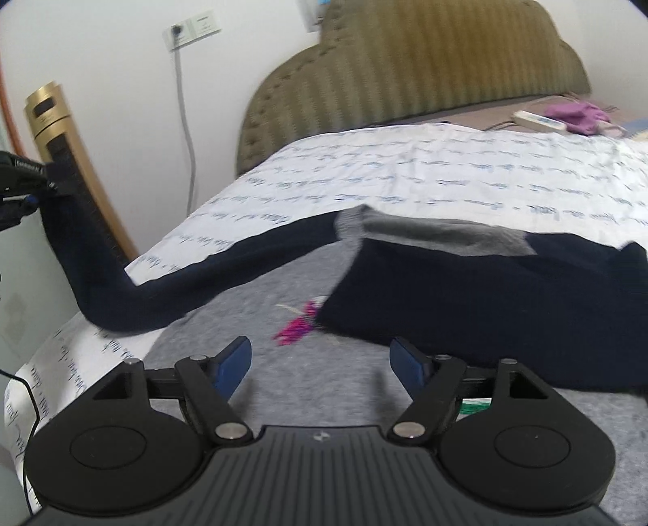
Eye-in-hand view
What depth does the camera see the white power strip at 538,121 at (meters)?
0.621

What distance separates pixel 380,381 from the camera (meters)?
0.179

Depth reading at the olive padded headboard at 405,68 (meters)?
0.850

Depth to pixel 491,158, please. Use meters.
0.415

